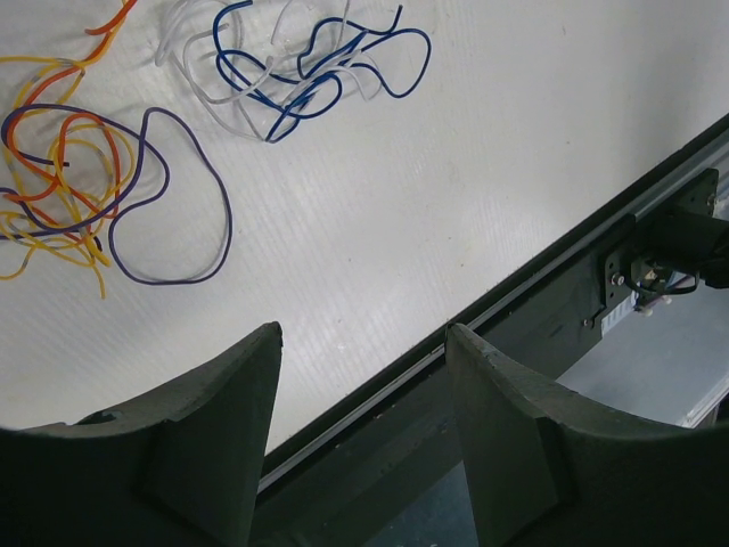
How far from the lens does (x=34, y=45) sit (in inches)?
6.89

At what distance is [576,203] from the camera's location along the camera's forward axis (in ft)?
1.30

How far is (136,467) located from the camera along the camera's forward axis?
0.06 meters

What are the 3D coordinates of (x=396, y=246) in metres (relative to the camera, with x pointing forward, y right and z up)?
(0.308, 0.020, 0.023)

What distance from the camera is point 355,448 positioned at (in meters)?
0.36

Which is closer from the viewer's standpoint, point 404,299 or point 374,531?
point 404,299

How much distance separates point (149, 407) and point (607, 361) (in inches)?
22.35

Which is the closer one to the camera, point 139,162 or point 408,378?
point 139,162

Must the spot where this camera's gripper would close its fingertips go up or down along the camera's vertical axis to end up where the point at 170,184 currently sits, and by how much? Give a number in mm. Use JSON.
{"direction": "up", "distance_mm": 65}

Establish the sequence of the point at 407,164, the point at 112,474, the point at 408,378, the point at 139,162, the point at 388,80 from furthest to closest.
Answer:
the point at 408,378 > the point at 407,164 > the point at 388,80 > the point at 139,162 > the point at 112,474

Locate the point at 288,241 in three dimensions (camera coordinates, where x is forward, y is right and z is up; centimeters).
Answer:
(26.4, -4.6, 2.3)

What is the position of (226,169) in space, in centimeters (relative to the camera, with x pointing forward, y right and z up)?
(23.0, -7.3, 5.7)

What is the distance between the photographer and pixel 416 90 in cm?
27.1

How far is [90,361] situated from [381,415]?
0.21 meters

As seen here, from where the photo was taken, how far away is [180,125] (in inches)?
8.34

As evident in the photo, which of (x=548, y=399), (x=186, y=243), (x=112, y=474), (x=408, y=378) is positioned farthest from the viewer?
(x=408, y=378)

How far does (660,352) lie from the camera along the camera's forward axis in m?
0.61

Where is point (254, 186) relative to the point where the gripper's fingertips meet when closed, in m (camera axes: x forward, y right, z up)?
(0.092, -0.059, 0.068)

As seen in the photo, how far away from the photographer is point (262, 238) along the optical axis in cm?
25.5

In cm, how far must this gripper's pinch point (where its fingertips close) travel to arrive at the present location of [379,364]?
19.8

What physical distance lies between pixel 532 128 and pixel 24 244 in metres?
0.32

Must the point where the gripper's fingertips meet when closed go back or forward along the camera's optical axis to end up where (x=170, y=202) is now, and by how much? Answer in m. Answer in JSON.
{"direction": "forward", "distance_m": 0.072}

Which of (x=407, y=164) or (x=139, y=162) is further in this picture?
(x=407, y=164)

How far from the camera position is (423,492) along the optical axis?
1.408ft

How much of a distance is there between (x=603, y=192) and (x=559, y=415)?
40.0 cm

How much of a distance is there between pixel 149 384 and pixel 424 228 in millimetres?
199

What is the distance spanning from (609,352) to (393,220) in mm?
380
